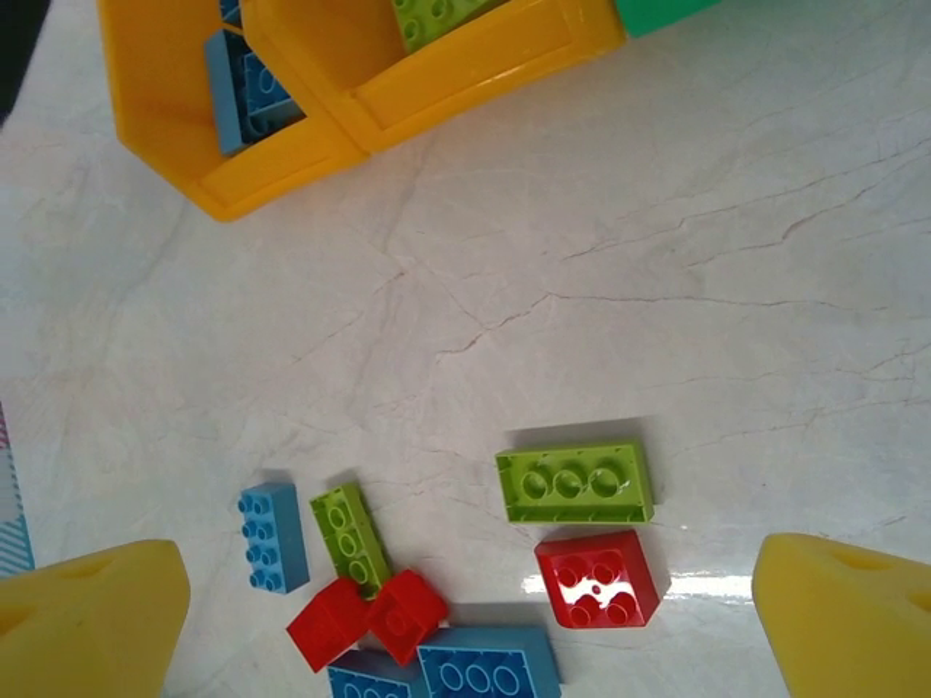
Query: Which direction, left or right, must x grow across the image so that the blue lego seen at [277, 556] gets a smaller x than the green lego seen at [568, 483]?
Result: Right.
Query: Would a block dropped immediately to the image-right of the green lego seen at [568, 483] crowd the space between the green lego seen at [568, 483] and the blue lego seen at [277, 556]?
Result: No.
